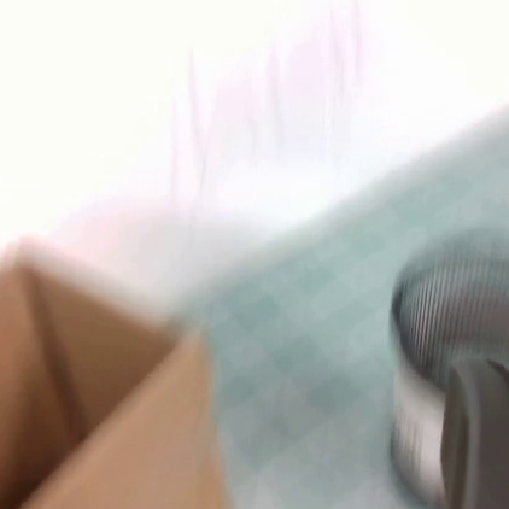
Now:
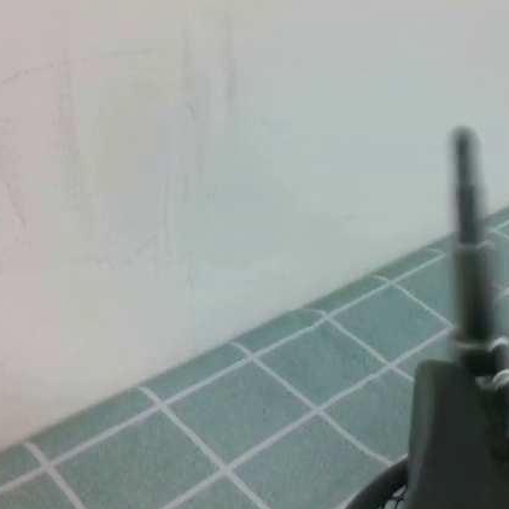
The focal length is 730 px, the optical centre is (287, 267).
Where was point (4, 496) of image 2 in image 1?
[253, 303]
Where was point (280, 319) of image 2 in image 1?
[400, 203]
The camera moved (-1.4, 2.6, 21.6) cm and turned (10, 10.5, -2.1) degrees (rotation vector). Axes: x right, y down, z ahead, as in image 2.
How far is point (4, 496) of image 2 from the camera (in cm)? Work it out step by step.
In image 1: (253, 303)
Lens distortion: small
Corrected for the turn = (253, 303) rotated by (-10, -10.5, 2.1) degrees = (110, 432)
Parallax in x = 110 - 4 = 106 px
Pixels from centre = 110 - 287 = -177 px
Depth = (focal length * move right - pixels from centre * move ahead) / parallax = (730 * (-1.4) - (-177) * 21.6) / 106 = (-1022 - (-3823.2)) / 106 = 2801.2 / 106 = 26.4 cm
